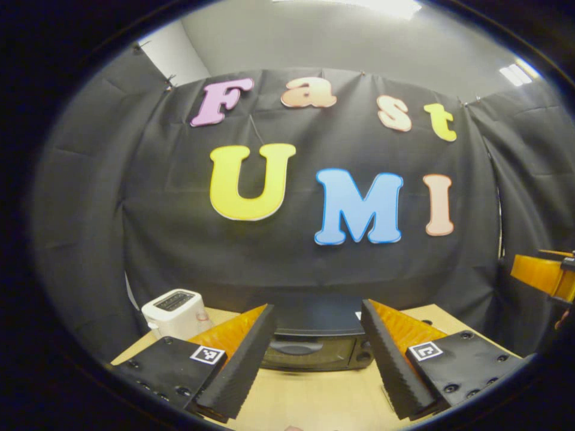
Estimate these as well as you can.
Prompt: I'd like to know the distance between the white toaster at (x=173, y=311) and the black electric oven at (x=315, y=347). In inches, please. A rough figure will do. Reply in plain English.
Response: Going straight from the white toaster at (x=173, y=311) to the black electric oven at (x=315, y=347) covers 16 inches.

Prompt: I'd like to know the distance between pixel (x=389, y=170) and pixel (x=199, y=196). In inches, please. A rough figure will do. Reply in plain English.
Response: Going straight from pixel (x=389, y=170) to pixel (x=199, y=196) covers 31 inches.

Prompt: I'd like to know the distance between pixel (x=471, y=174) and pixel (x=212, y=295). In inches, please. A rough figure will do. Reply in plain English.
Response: Going straight from pixel (x=471, y=174) to pixel (x=212, y=295) covers 56 inches.

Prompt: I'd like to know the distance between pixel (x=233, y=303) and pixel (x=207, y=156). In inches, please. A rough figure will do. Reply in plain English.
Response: Going straight from pixel (x=233, y=303) to pixel (x=207, y=156) covers 28 inches.

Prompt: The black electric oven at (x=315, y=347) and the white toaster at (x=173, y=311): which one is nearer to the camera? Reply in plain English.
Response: Between the black electric oven at (x=315, y=347) and the white toaster at (x=173, y=311), the lens is nearest to the black electric oven.

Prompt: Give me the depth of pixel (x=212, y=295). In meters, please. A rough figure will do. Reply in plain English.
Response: The range from the camera to pixel (x=212, y=295) is 0.72 meters.

